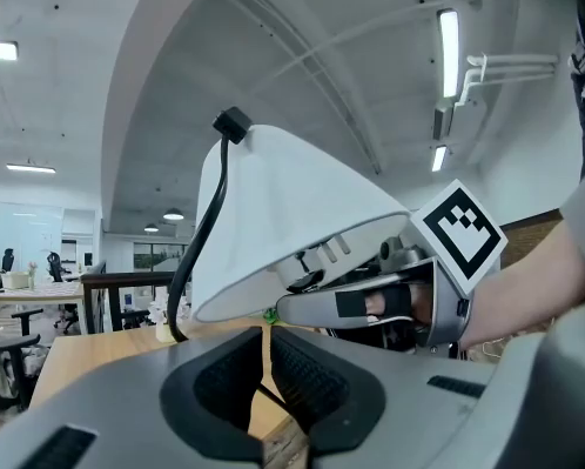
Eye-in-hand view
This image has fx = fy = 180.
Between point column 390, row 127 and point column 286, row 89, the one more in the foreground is point column 286, row 89.
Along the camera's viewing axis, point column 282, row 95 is 2.59 m out.
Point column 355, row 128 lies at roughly 3.38 m from the camera.
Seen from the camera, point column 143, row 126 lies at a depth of 2.44 m.
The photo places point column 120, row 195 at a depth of 4.39 m.
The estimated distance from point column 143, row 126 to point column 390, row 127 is 5.08 m.
